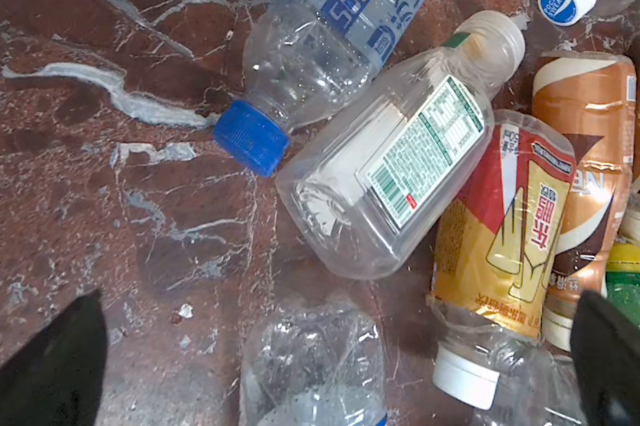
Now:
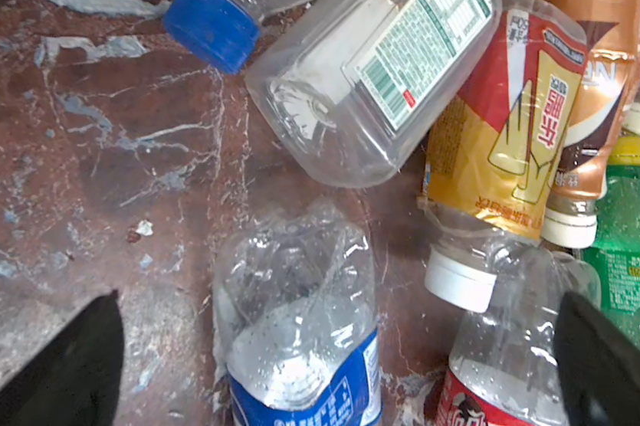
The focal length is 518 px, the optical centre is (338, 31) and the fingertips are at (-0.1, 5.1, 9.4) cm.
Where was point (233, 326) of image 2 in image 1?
[258, 405]
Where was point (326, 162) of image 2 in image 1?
[342, 256]
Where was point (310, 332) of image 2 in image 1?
[326, 411]
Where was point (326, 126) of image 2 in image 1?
[343, 223]
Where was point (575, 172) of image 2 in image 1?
[575, 277]
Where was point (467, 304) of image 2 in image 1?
[473, 400]
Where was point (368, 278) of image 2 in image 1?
[378, 367]
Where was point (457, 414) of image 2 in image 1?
out of view
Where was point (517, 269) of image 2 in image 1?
[522, 370]
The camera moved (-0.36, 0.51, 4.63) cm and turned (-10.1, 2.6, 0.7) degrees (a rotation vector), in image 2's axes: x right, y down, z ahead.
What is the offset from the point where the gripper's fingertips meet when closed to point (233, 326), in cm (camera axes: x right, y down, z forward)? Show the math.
In image 1: (258, 405)
Lens distortion: small, but non-square pixels can throw off triangulation
Depth by eye ≈ 18.9 cm
Right of the camera ≈ -3.8 cm
Down from the camera ≈ 10.1 cm
From the fingertips = (right, down, depth) − fingertips = (-3.8, 10.1, 18.9) − (-0.1, 5.1, 9.4) = (-3.7, 5.0, 9.5) cm
Between the fingers? no
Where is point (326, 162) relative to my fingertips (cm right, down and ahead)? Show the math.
In image 1: (342, 256)
Lens distortion: small
Corrected for the turn = (342, 256) rotated by (10.1, -2.6, -0.7) degrees = (321, 154)
Shift in y = 154 − 162 = -8 px, too small to triangulate
Depth by eye ≈ 19.2 cm
Right of the camera ≈ -0.4 cm
Down from the camera ≈ 4.5 cm
From the fingertips = (right, down, depth) − fingertips = (-0.4, 4.5, 19.2) − (-0.1, 5.1, 9.4) = (-0.3, -0.6, 9.8) cm
Between the fingers? no
